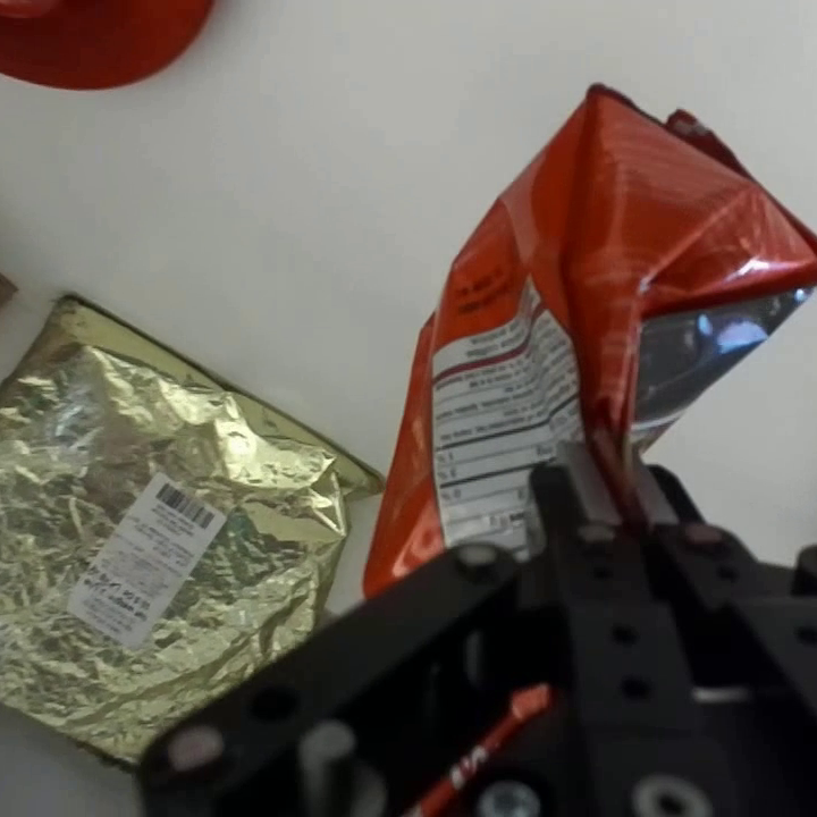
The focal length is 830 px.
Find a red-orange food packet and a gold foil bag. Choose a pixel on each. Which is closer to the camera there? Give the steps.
Red-orange food packet: at (639, 264), depth ≈ 15.8 cm
Gold foil bag: at (100, 574), depth ≈ 56.9 cm
Compare the depths: 15.8 < 56.9
Closer to the camera: red-orange food packet
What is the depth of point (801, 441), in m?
0.458
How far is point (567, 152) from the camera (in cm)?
18.1
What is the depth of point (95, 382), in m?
0.583
